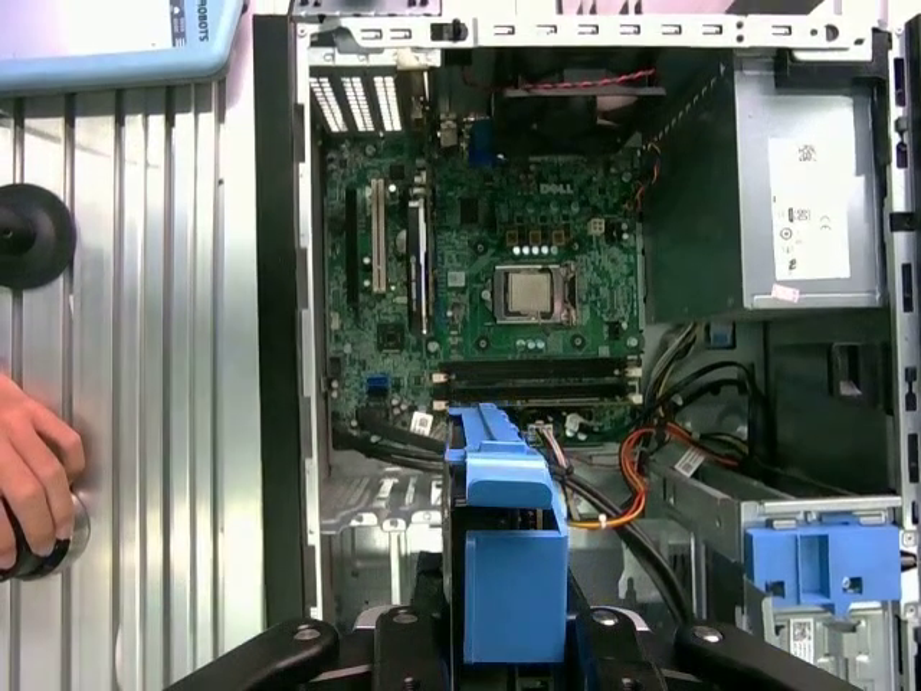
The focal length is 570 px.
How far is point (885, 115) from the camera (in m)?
0.30
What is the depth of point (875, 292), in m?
0.31
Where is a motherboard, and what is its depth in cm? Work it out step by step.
Location: (484, 272)
Edge pixels: (327, 282), (639, 282)
Apparent span = 639 - 327 = 312 px
Physical span: about 24.4 cm
Distance from the camera = focal length * physical span / apparent span = 570 * 24.4 / 312 = 44.6 cm
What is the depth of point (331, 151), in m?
0.44
